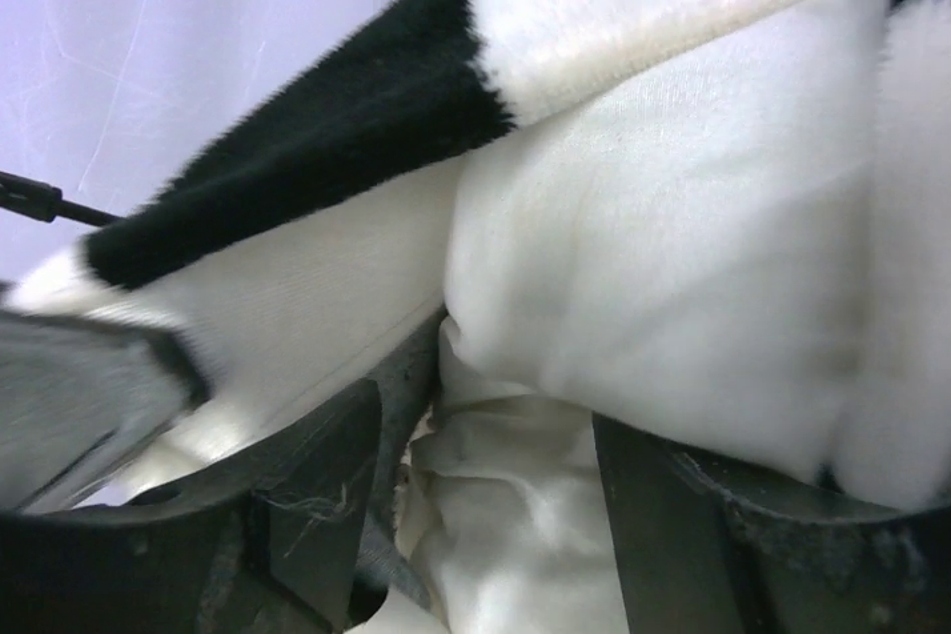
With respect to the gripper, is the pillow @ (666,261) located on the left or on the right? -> right
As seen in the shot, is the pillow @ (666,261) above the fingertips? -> yes
